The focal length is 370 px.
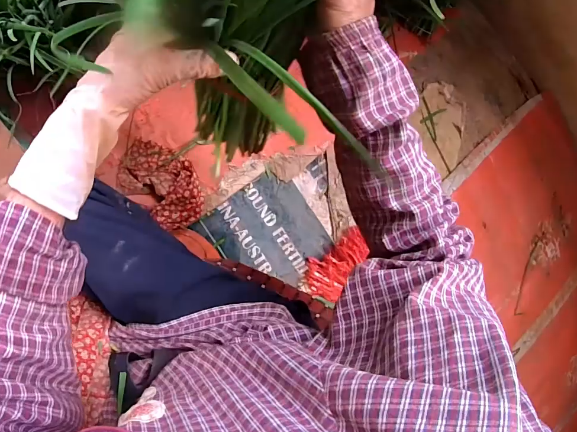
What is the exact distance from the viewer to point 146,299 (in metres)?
0.393

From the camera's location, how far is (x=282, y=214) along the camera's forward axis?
77.1 centimetres

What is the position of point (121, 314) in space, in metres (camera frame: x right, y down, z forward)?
(-0.195, 0.123, 0.395)

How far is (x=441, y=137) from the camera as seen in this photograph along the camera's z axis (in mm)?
825

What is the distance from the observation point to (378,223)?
342 mm

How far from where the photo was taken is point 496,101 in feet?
2.846

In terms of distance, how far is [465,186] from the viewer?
2.715 feet

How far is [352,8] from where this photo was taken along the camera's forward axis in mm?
237

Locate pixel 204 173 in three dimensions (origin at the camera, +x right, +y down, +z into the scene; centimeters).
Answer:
(-17.0, -8.5, 72.2)

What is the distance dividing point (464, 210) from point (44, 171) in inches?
34.41

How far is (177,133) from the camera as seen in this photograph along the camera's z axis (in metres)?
0.739

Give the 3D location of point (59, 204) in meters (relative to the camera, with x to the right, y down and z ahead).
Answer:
(-0.150, -0.007, 0.207)

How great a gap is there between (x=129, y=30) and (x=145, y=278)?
0.281m

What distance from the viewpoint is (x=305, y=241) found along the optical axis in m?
0.776

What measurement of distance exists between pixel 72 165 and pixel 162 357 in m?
0.242

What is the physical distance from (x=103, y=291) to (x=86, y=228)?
81 mm
